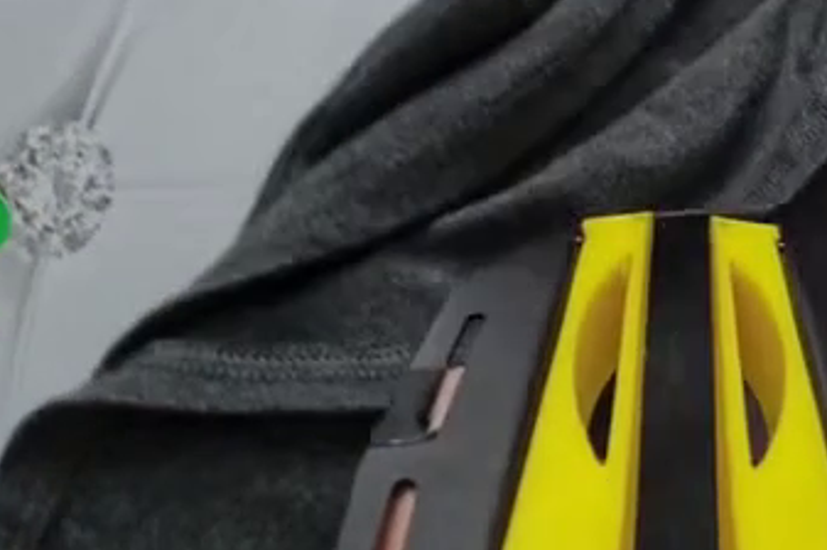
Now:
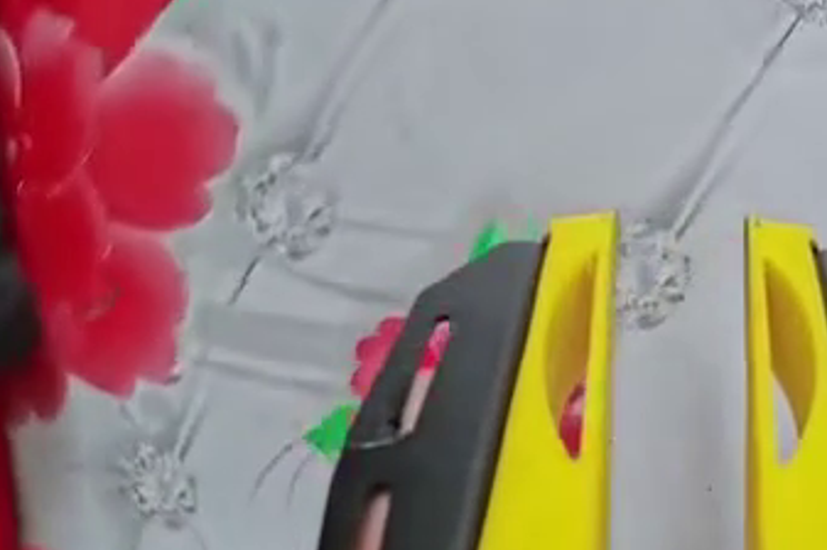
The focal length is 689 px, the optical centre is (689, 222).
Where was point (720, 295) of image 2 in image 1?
out of view
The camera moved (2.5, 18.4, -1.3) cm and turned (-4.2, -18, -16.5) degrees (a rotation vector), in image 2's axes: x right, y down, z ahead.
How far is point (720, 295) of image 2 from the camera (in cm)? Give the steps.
Same point in image 1: out of view, so can't triangulate
Depth ≈ 22.4 cm
